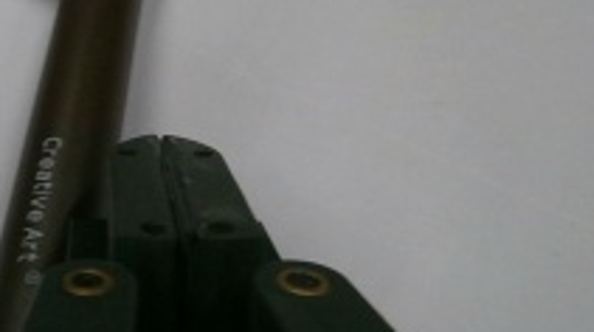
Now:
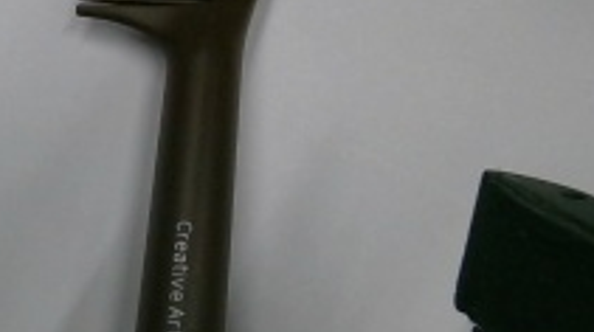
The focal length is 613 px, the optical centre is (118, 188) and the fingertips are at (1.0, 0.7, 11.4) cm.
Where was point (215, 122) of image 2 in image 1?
[104, 43]
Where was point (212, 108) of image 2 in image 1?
[102, 29]
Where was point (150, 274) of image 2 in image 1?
[19, 195]
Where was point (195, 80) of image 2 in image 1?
[85, 3]
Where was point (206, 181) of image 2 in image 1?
[88, 98]
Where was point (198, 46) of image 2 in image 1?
out of view
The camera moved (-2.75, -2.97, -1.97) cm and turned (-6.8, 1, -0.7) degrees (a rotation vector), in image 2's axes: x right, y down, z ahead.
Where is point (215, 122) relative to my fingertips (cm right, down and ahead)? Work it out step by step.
In image 1: (104, 43)
Lens distortion: small
With the camera's turn undone = (104, 43) rotated by (6.8, -1, 0.7) degrees = (95, -37)
Disparity in y = -37 - 122 = -159 px
Pixels from centre = -37 - 188 = -225 px
Depth = (focal length * move down - pixels from centre * move ahead) / disparity = (613 * (-2.97) - (-225) * (-1.97)) / (-159) = (-1820.61 - 443.25) / (-159) = -2263.86 / (-159) = 14.2 cm
Right of the camera = (x - centre x) * depth / focal length = (215 - 118) * 14.2 / 613 = 2.2 cm
Down from the camera = (y - centre y) * depth / focal length = (122 - 188) * 14.2 / 613 = -1.5 cm
Offset = (right, down, depth) - fingertips = (2.2, -1.5, 14.2) - (1.0, 0.7, 11.4) = (1.2, -2.2, 2.8) cm
Between the fingers? no
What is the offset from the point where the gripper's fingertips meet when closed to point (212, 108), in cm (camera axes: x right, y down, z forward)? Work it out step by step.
In image 1: (102, 29)
Lens distortion: small
With the camera's turn undone = (102, 29) rotated by (6.8, -1, 0.7) degrees = (93, -52)
Disparity in y = -52 - 108 = -160 px
Pixels from centre = -52 - 188 = -240 px
Depth = (focal length * move down - pixels from centre * move ahead) / disparity = (613 * (-2.97) - (-240) * (-1.97)) / (-160) = (-1820.61 - 472.8) / (-160) = -2293.41 / (-160) = 14.3 cm
Right of the camera = (x - centre x) * depth / focal length = (212 - 118) * 14.3 / 613 = 2.2 cm
Down from the camera = (y - centre y) * depth / focal length = (108 - 188) * 14.3 / 613 = -1.9 cm
Offset = (right, down, depth) - fingertips = (2.2, -1.9, 14.3) - (1.0, 0.7, 11.4) = (1.2, -2.6, 2.9) cm
Between the fingers? no
